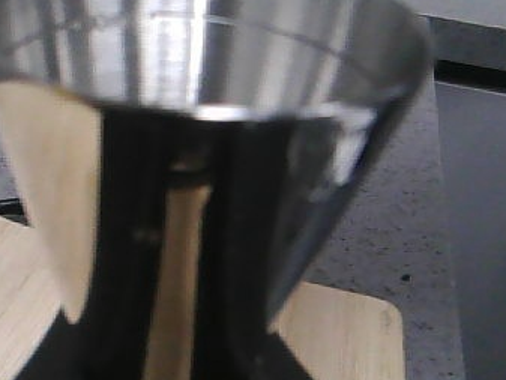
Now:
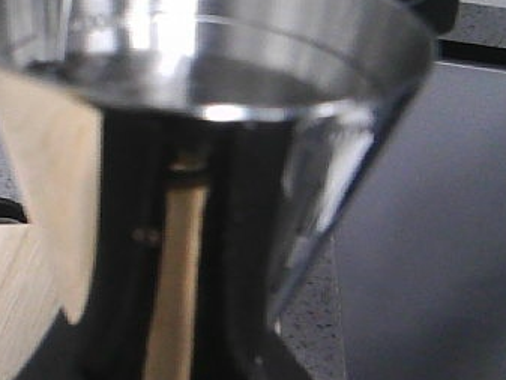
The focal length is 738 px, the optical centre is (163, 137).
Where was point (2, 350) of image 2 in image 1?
hidden
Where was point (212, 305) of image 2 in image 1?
on the gripper
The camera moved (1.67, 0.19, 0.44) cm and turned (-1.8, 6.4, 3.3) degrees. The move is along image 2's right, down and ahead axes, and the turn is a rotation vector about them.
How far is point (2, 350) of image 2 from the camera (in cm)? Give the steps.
In image 1: hidden, so can't triangulate
Depth ≈ 23.9 cm
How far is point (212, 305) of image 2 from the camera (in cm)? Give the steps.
In image 1: it moves with the camera, so can't triangulate
Depth ≈ 7.2 cm
